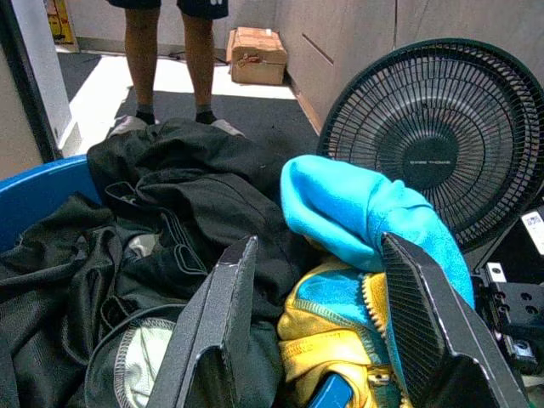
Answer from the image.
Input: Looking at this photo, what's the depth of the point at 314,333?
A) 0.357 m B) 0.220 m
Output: B
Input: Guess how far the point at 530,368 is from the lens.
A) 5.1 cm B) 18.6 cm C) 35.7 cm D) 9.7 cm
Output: B
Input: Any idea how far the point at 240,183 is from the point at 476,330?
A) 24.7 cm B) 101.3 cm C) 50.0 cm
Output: A
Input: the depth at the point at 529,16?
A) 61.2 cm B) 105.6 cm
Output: A
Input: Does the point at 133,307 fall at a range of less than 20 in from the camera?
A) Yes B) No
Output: A
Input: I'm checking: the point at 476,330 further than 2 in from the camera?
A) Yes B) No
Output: A
